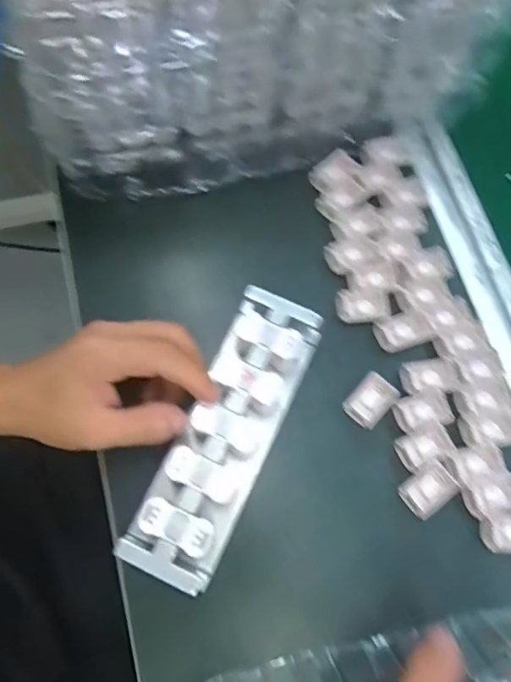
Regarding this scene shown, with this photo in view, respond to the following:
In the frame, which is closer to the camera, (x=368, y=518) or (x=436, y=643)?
(x=436, y=643)

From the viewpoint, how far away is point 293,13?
1.043 ft

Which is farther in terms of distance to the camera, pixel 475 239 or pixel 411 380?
pixel 475 239

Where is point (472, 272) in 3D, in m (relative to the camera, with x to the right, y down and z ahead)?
(0.168, -0.053, 0.405)

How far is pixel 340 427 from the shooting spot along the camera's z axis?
1.221 ft

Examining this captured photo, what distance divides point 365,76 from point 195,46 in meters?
0.146

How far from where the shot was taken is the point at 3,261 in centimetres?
118.2

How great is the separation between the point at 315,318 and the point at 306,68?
17.8 cm

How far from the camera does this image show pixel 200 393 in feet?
1.046

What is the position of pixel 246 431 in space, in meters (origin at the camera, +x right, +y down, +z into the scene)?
(-0.006, 0.057, 0.333)

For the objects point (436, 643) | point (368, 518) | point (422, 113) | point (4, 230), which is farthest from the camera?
point (4, 230)

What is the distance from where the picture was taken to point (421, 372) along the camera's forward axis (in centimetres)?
37.9

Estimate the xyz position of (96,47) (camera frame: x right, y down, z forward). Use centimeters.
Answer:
(-9.4, -17.2, 30.8)

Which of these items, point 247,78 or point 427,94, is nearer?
point 247,78

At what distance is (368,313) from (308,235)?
9.5cm

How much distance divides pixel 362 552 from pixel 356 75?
343 millimetres

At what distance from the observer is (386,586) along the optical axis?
34.4 centimetres

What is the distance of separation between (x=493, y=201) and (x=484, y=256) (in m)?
0.090

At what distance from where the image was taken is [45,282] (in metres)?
1.236

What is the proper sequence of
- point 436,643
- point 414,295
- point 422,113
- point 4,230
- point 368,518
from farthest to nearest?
point 4,230 > point 422,113 > point 414,295 > point 368,518 > point 436,643

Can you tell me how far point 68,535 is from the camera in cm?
43.9

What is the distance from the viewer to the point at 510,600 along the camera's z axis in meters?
0.338

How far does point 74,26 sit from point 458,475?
14.54 inches
